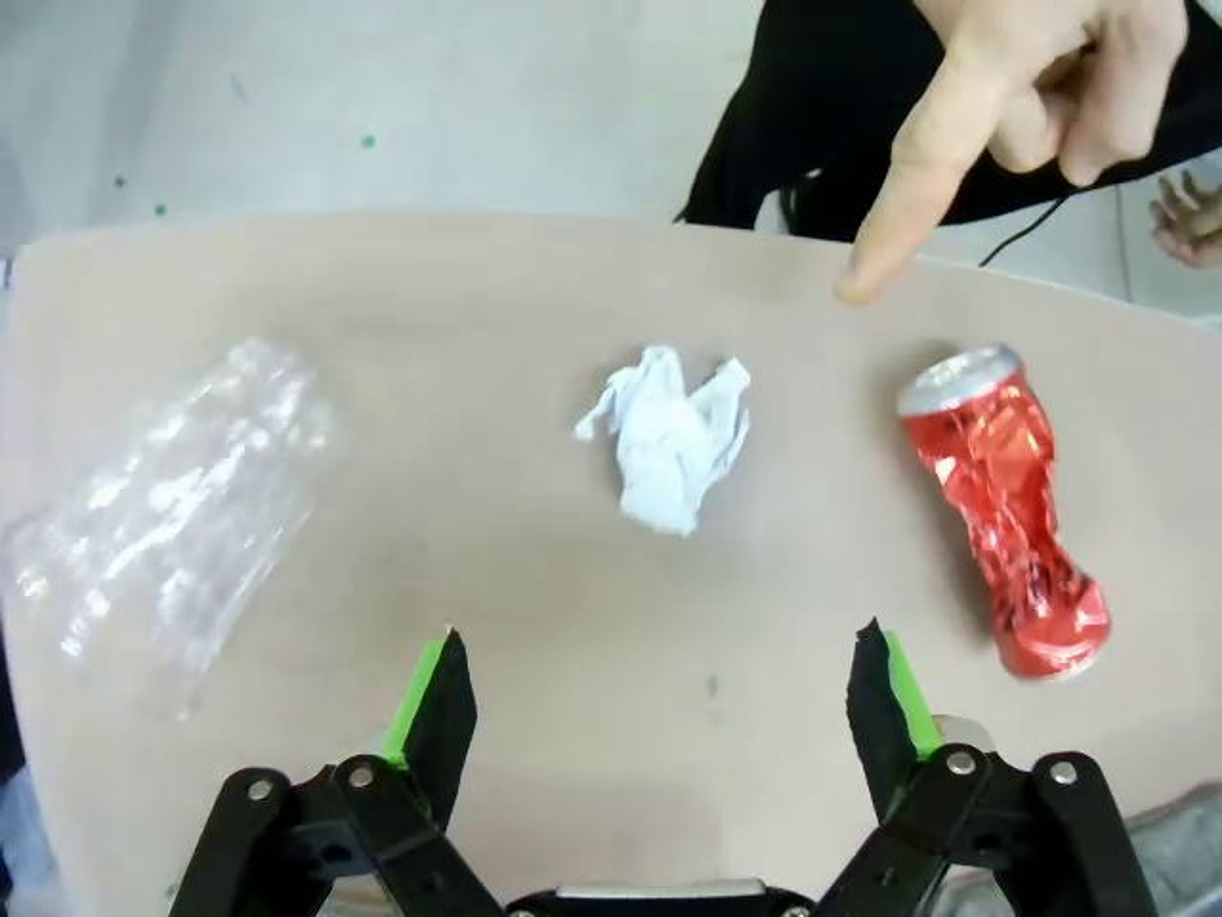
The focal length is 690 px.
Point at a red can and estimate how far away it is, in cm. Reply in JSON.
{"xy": [1003, 516], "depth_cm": 22.6}
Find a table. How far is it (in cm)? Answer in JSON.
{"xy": [478, 268], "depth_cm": 24.3}
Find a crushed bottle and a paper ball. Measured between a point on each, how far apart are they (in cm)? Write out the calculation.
Crushed bottle: pixel (163, 507), depth: about 23.2 cm
Paper ball: pixel (665, 444), depth: about 22.9 cm
Difference across the image: about 19.7 cm
Depth difference = 23.2 - 22.9 = 0.3 cm
Total distance = sqrt(difference across the image^2 + depth difference^2) = sqrt(19.7^2 + 0.3^2) = 19.7 cm
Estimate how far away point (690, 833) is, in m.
0.257
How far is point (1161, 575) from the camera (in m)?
0.280
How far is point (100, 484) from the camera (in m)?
0.228
